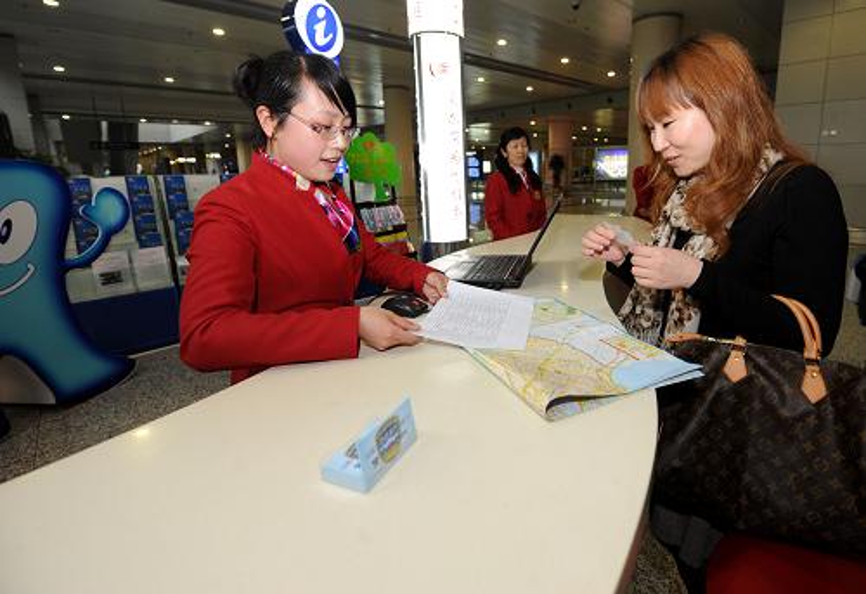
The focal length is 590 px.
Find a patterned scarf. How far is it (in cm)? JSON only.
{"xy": [678, 302], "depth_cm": 139.5}
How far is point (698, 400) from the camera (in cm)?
96.9
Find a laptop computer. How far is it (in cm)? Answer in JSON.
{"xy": [499, 265], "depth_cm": 188.2}
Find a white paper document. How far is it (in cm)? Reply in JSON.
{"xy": [480, 319], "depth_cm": 129.1}
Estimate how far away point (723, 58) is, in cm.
122.7
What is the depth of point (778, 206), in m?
1.180
